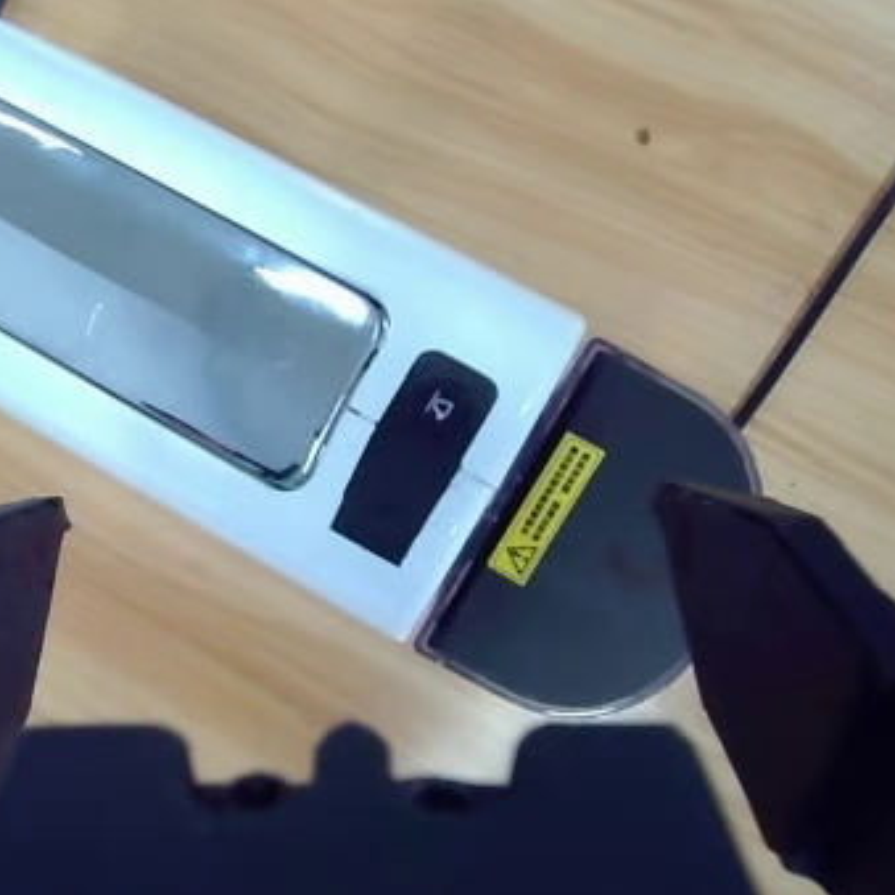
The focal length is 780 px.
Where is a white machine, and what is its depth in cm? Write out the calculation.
Pixel: (336, 392)
Edges: (164, 500), (327, 186)
Apparent span = sqrt((327 - 164)^2 + (500 - 186)^2) = 354 px
Actual span ≈ 9.0 cm
Depth = focal length * actual span / apparent span = 780 * 9.0 / 354 = 19.8 cm
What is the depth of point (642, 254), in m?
0.38
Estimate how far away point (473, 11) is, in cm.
38.2
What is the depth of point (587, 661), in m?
0.23
